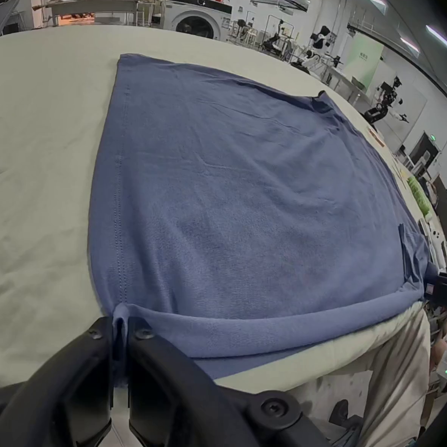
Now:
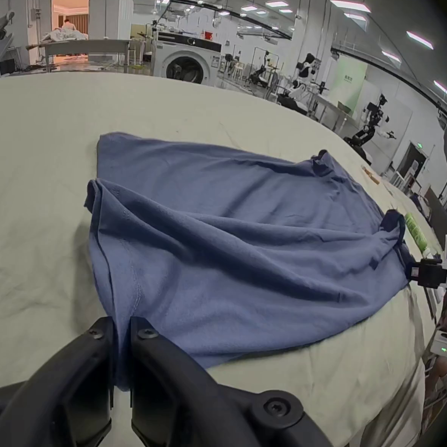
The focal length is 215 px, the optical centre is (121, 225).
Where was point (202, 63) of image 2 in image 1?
[212, 23]
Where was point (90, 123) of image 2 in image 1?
[106, 55]
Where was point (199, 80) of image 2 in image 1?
[210, 38]
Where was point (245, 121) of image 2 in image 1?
[251, 66]
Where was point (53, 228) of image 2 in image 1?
[79, 111]
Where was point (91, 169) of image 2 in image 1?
[110, 80]
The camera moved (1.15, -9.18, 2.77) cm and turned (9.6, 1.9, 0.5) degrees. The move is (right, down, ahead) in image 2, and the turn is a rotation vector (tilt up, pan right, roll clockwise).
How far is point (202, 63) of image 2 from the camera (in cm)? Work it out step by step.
In image 1: (212, 23)
Lens distortion: too large to triangulate
Depth by eye ≈ 148.4 cm
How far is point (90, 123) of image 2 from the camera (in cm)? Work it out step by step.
In image 1: (106, 55)
Lens distortion: too large to triangulate
Depth by eye ≈ 37.0 cm
